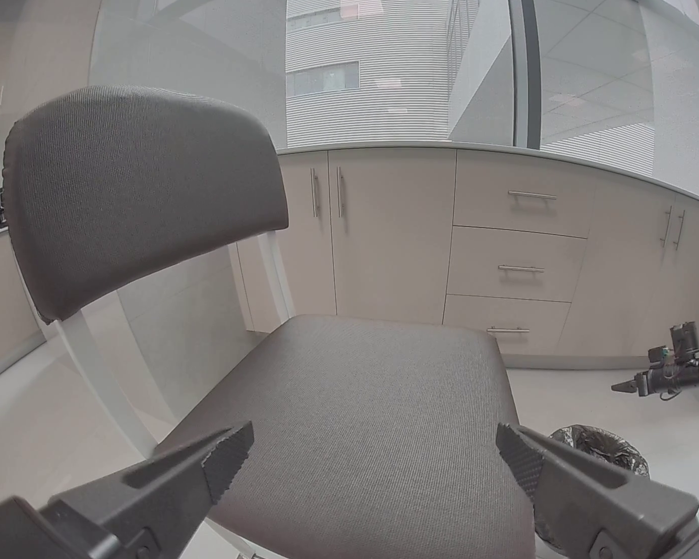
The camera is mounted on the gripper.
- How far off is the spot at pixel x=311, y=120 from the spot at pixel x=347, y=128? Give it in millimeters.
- That's roughly 195 mm.
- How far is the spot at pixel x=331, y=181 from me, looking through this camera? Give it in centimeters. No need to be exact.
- I'd estimate 77 cm.
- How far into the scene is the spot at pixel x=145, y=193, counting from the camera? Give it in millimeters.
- Close to 210 mm.
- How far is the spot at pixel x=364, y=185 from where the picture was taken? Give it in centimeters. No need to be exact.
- Around 76 cm.
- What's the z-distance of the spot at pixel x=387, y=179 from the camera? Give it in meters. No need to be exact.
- Maybe 0.74 m.
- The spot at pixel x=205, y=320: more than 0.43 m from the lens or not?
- Yes
